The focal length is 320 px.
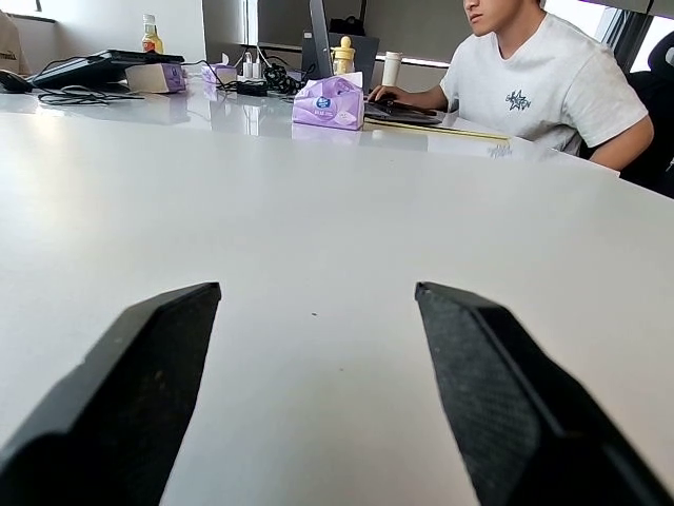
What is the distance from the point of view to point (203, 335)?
93 mm

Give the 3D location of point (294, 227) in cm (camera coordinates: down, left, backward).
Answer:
(-2.7, 2.0, -19.1)

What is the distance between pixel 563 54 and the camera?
71.8 cm

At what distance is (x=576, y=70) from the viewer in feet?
2.311

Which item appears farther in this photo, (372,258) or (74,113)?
(74,113)

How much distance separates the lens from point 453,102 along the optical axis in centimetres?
101.6

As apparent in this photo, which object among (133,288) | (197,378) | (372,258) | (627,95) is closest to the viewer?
(197,378)

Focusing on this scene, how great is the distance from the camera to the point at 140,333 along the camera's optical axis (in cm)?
6.3

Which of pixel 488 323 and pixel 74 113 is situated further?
pixel 74 113

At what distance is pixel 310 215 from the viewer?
208 millimetres

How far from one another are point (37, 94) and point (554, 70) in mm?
1063

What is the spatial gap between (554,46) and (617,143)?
268 millimetres

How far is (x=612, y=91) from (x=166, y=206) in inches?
35.54

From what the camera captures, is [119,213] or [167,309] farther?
[119,213]

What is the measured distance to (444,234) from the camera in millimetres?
204

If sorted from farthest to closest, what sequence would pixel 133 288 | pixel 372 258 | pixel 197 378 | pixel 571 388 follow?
1. pixel 372 258
2. pixel 133 288
3. pixel 197 378
4. pixel 571 388

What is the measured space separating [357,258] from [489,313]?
4.01 inches

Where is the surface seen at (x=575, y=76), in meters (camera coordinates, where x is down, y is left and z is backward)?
(-0.435, -0.552, -0.708)

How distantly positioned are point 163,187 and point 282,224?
9.5 centimetres

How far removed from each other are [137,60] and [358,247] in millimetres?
786

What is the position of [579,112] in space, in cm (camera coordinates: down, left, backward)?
(-36.0, -56.8, -71.9)

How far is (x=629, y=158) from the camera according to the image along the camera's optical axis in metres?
0.684

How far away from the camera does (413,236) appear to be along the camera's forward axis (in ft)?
0.649
